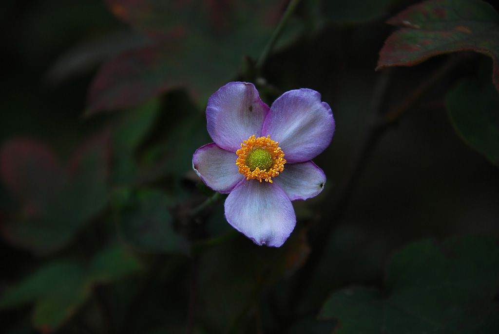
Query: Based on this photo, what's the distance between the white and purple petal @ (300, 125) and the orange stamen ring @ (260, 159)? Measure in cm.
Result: Taking depth into account, the white and purple petal @ (300, 125) and the orange stamen ring @ (260, 159) are 2.0 cm apart.
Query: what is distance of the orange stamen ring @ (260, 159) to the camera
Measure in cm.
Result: The z-distance from the camera to the orange stamen ring @ (260, 159) is 20.5 cm.
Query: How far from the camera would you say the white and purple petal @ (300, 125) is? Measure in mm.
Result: In this image, the depth of the white and purple petal @ (300, 125) is roughly 205 mm.
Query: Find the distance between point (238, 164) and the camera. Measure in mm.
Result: Point (238, 164) has a depth from the camera of 208 mm.
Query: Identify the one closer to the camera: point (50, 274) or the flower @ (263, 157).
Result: Weighing point (50, 274) against the flower @ (263, 157) for camera distance, the nearer is the flower @ (263, 157).
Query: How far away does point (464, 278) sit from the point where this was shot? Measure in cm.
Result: The distance from the camera to point (464, 278) is 22.8 cm.
